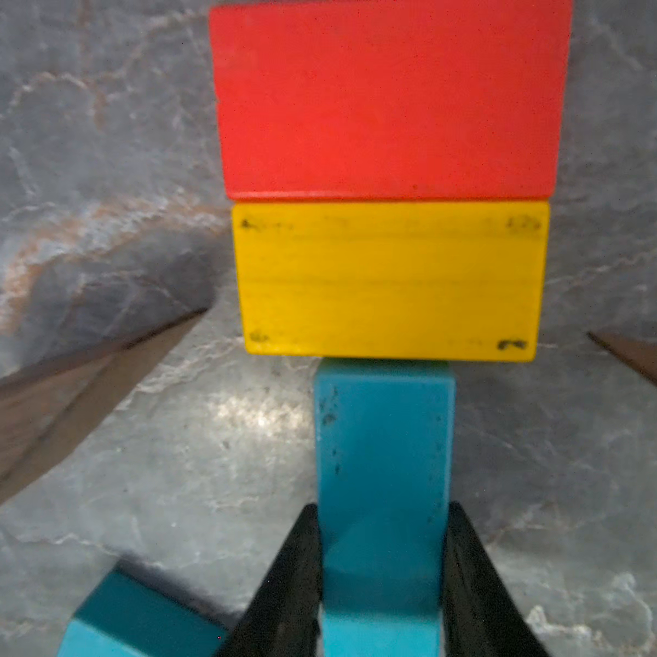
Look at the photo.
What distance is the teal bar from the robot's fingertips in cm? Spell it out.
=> four centimetres
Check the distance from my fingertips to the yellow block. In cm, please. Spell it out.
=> six centimetres
